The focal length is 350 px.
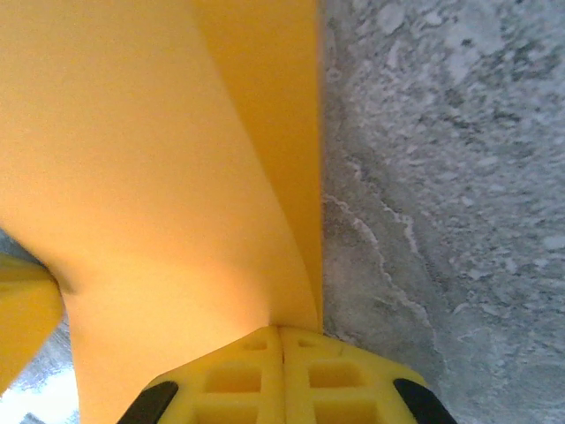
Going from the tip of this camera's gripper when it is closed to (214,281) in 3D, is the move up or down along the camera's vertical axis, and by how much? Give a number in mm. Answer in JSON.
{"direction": "up", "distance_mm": 17}

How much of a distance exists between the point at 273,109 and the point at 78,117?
0.164ft

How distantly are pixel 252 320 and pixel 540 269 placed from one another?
0.214 feet

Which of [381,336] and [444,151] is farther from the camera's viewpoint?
[381,336]

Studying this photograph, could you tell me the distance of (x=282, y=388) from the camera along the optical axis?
62 mm

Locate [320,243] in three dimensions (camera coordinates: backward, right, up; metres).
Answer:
(-0.075, 0.008, -0.007)

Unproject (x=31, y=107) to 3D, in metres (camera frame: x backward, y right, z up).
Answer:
(-0.085, -0.063, 0.026)

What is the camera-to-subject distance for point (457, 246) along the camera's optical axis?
0.064 metres

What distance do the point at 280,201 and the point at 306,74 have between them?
0.085 feet

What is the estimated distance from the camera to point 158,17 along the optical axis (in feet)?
0.211

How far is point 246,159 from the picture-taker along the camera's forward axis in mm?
72

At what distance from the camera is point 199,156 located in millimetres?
75

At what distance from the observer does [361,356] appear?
7.2 cm

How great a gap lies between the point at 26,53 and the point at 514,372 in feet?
0.417

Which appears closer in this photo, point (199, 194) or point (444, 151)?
point (444, 151)

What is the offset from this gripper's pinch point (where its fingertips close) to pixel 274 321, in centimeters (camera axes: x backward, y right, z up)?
(0.4, -0.4, 0.7)

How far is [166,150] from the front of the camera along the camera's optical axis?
7.7cm

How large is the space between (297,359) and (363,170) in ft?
0.134

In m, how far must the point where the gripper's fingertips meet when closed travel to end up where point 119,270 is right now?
0.054

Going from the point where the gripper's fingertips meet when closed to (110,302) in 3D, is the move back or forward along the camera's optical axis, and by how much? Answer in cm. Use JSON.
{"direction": "forward", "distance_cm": 1.8}

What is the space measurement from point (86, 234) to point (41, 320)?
3.7cm

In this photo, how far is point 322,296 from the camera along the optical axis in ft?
0.265

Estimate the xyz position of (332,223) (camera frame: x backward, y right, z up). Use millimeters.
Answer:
(-72, 10, -2)

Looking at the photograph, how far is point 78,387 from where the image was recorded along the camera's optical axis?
14.7 centimetres

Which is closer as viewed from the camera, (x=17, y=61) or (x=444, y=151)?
(x=444, y=151)
